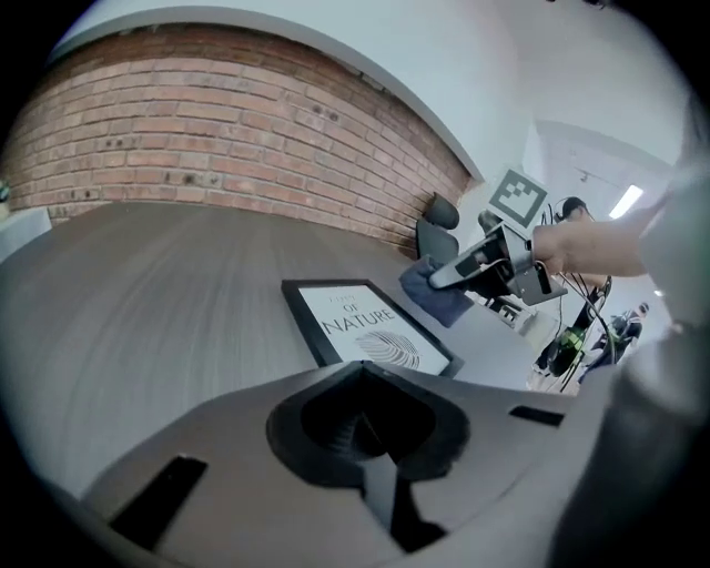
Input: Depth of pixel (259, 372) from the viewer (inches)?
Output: 4.1
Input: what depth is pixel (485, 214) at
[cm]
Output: 19.0
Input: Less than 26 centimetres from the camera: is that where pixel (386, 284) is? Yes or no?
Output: No.
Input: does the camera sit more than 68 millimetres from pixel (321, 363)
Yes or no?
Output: Yes.
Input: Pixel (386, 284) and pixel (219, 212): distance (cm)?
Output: 55.0
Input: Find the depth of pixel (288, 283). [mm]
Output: 212
